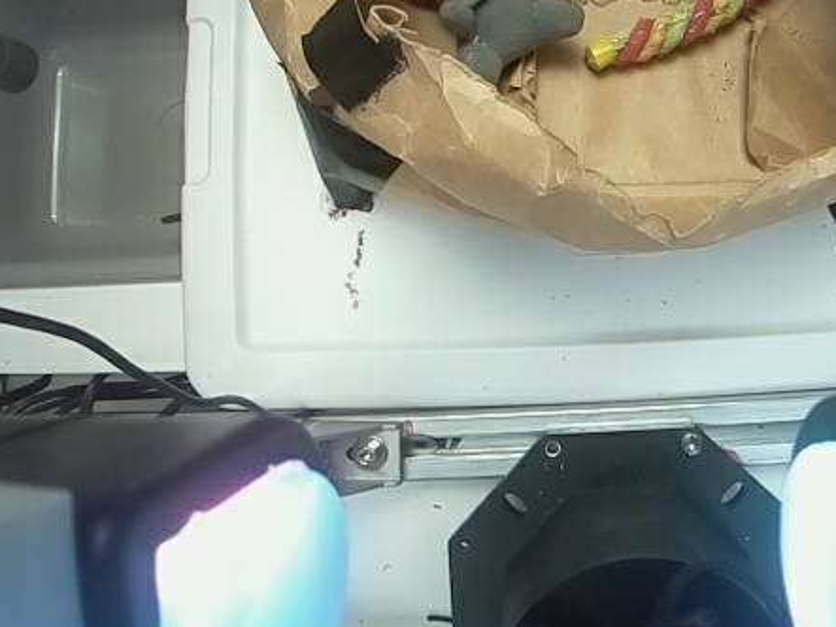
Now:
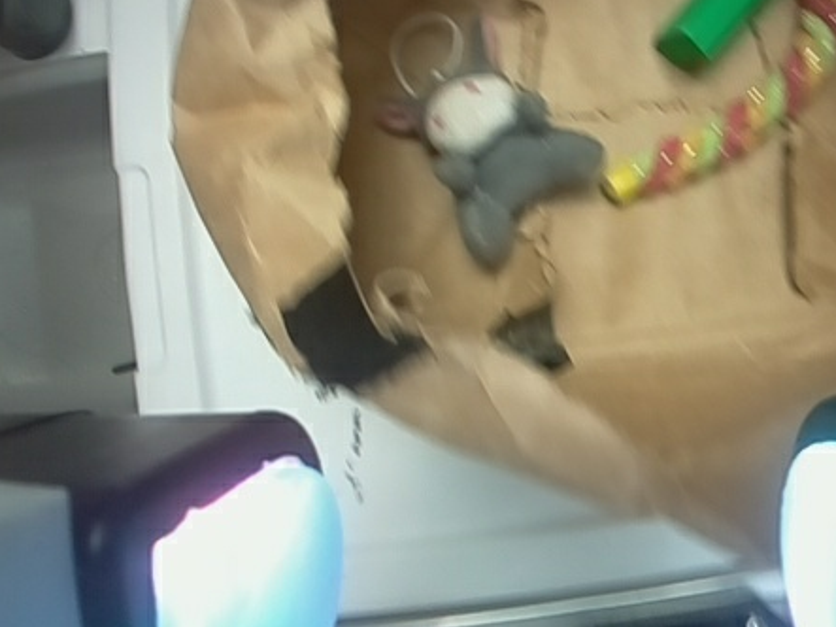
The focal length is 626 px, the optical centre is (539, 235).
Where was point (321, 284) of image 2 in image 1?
[332, 9]
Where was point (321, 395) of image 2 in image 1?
[333, 214]
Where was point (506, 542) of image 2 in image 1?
[477, 356]
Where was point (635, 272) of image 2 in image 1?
[608, 133]
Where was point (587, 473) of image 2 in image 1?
[515, 163]
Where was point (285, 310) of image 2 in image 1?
[304, 36]
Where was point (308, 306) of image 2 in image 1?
[321, 28]
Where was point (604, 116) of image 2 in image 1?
[594, 2]
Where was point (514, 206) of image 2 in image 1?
[505, 56]
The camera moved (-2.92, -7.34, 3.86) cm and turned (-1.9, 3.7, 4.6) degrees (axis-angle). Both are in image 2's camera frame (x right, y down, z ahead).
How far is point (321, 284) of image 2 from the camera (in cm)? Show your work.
Same point in image 1: (332, 9)
Lens distortion: small
Corrected for the turn = (332, 9) rotated by (1.9, -3.7, -4.6) degrees = (264, -1)
Parallax in y = -1 - 284 = -285 px
Pixels from centre = -1 - 235 = -236 px
Depth = (focal length * move down - pixels from centre * move ahead) / parallax = (626 * (-7.34) - (-236) * 3.86) / (-285) = (-4594.84 - (-910.96)) / (-285) = -3683.88 / (-285) = 12.9 cm
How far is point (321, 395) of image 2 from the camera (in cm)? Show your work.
Same point in image 1: (333, 214)
Lens distortion: small
Corrected for the turn = (333, 214) rotated by (1.9, -3.7, -4.6) degrees = (285, 211)
Parallax in y = 211 - 395 = -184 px
Pixels from centre = 211 - 235 = -24 px
Depth = (focal length * move down - pixels from centre * move ahead) / parallax = (626 * (-7.34) - (-24) * 3.86) / (-184) = (-4594.84 - (-92.64)) / (-184) = -4502.2 / (-184) = 24.5 cm
